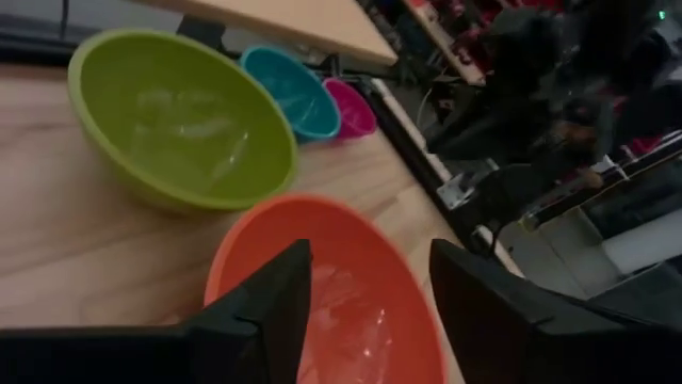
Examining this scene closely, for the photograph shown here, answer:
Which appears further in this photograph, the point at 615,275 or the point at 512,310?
the point at 615,275

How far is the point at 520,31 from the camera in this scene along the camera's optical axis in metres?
0.279

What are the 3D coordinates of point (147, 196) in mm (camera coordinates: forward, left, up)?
(255, 146, -1)

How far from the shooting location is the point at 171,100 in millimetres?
327

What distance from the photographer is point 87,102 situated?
0.815 feet

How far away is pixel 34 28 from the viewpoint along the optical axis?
1.011 feet

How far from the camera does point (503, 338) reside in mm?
67

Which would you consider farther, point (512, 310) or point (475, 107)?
point (475, 107)

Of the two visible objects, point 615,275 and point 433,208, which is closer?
point 433,208

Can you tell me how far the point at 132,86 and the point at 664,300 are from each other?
1977 millimetres

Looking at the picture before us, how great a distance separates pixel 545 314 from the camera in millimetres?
61

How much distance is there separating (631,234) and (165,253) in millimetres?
5861

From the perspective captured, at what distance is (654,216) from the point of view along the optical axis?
440.9 centimetres

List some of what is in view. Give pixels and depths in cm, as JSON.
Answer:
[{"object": "pink bowl", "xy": [352, 107], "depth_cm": 60.0}]

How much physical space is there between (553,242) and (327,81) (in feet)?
13.993

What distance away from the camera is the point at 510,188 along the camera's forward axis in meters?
0.610

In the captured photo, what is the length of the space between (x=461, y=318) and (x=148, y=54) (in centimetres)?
32.4

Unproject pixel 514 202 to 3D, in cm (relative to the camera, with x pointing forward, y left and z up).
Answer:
(61.0, -30.3, -1.2)
